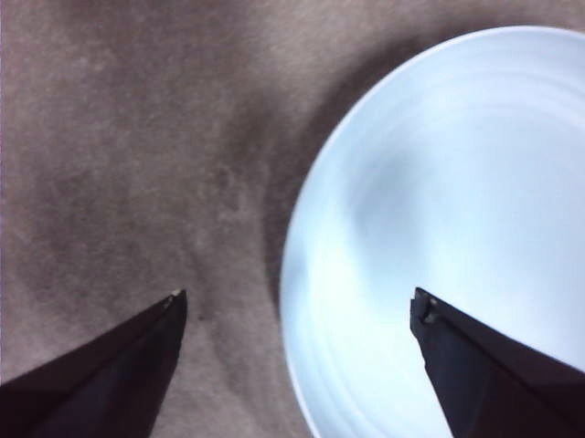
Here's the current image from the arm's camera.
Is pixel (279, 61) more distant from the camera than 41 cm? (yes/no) no
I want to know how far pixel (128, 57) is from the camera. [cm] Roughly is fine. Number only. 16
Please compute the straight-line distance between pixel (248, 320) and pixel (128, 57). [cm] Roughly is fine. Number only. 11
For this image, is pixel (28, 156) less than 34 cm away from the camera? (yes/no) yes
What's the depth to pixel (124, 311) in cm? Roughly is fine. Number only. 16
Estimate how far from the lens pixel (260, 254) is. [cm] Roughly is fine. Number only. 17
